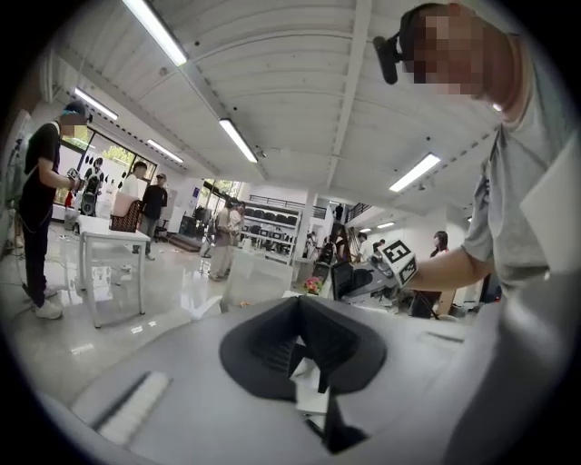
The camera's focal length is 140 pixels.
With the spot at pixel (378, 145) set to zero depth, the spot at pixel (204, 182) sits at 2.40 meters.
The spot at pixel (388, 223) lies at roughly 4.50 meters from the camera.
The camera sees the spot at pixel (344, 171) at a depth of 2.91 meters.
